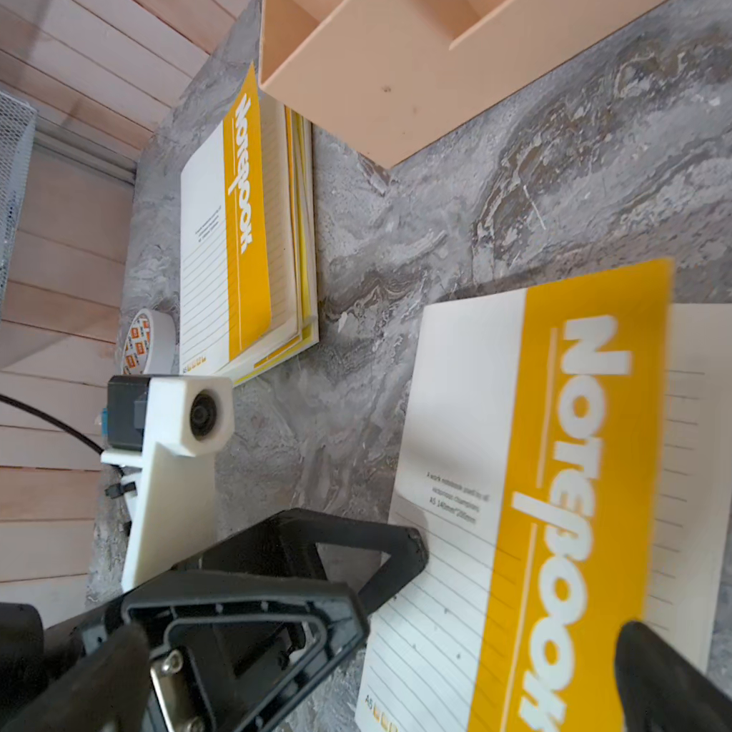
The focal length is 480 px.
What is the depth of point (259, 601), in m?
0.16
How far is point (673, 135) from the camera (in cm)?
18.8
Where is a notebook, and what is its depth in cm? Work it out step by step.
Position in the image: (572, 413)
Edges: (391, 513), (721, 567)
Span in pixels = √((721 − 391)² + (567 − 513)²) = 334 px
Real span ≈ 14.7 cm
Depth = focal length × real span / span in pixels = 480 × 14.7 / 334 = 21.1 cm
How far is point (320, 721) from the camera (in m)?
0.27
